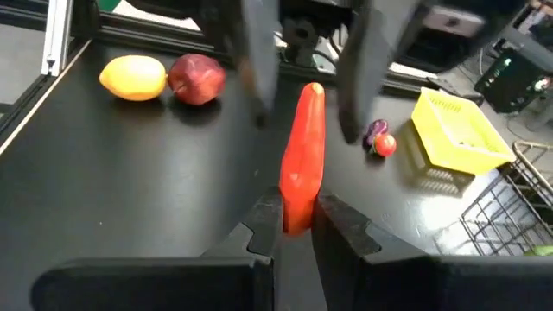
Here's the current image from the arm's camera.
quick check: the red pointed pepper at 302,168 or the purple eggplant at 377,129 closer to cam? red pointed pepper
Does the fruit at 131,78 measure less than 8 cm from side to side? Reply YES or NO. YES
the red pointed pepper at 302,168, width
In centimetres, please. 1.3
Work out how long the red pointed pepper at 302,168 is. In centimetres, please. 4.9
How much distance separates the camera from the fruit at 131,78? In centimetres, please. 33.8
